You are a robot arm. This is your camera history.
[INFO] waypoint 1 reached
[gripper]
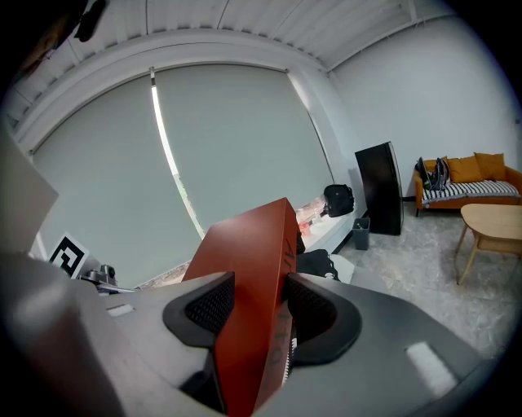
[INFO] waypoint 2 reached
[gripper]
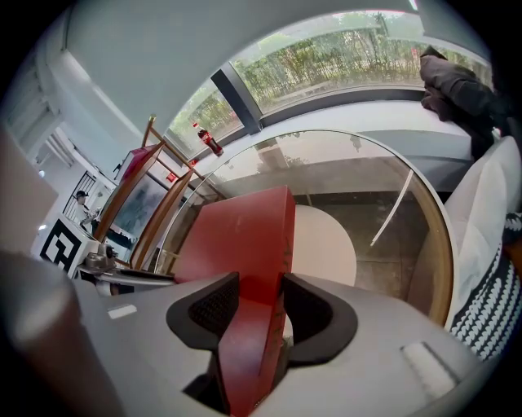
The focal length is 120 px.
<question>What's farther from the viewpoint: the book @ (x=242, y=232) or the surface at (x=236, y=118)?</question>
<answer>surface at (x=236, y=118)</answer>
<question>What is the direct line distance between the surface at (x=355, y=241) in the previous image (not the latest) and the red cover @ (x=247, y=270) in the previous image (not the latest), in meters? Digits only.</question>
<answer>1.547</answer>
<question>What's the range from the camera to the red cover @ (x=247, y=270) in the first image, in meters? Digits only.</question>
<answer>0.111</answer>
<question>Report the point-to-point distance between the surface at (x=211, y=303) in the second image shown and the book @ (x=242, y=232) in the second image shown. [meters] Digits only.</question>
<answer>0.077</answer>
